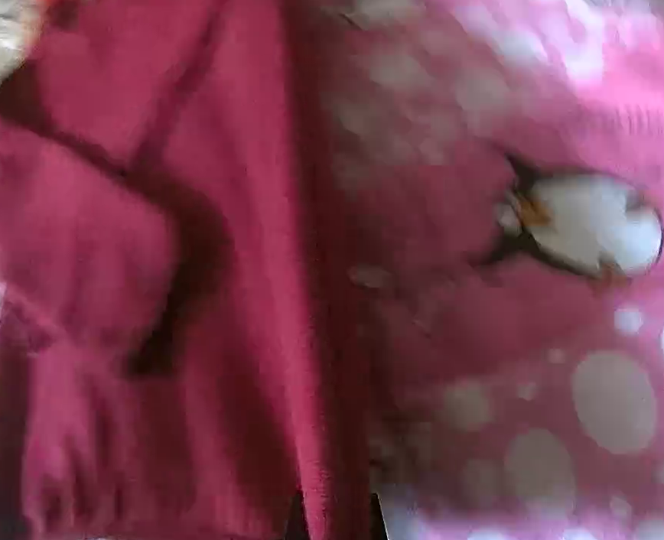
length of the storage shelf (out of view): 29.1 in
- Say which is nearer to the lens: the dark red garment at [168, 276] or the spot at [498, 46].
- The spot at [498, 46].
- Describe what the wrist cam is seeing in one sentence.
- A blurry close-up of a dark pinkish-red garment on the left next to pink fabric with pale dots and a penguin design on the right.
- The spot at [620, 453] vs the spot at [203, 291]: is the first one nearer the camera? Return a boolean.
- True
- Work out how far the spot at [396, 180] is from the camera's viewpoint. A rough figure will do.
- 157 mm.
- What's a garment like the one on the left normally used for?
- It's worn on the body for warmth and cover.
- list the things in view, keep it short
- dark pinkish-red garment, pink penguin-patterned fabric, dark gripper tips
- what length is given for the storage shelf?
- 29.1 in
